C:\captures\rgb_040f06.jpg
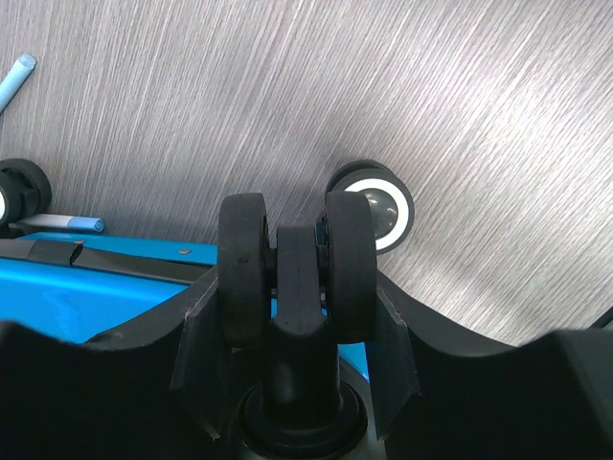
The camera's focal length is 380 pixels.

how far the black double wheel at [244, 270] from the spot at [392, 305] approx. 1.7 inches
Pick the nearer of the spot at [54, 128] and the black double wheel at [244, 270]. the black double wheel at [244, 270]
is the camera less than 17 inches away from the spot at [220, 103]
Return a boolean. true
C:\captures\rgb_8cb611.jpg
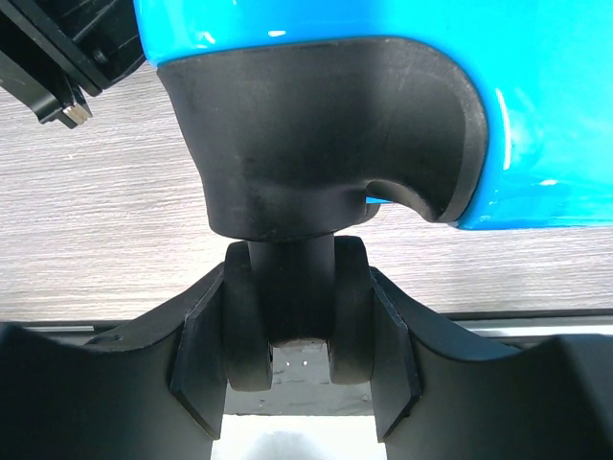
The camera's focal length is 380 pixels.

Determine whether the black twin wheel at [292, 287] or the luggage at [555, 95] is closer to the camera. the luggage
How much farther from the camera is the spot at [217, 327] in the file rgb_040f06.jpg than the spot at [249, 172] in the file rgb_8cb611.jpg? 0.9 inches
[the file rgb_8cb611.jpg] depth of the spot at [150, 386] approx. 2.6 inches
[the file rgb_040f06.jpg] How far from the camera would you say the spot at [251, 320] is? approx. 4.3 inches
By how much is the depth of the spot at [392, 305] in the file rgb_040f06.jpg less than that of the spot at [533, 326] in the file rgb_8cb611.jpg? 9.8 inches
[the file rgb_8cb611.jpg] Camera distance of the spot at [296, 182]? approx. 3.5 inches
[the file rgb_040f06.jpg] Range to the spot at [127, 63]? approx. 11.5 inches
